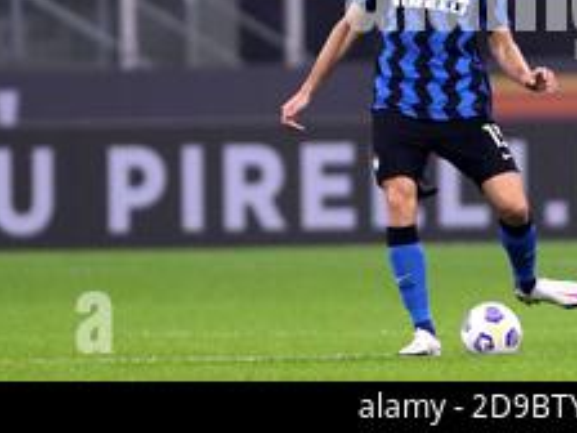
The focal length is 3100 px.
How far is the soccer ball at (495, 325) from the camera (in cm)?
1257.0
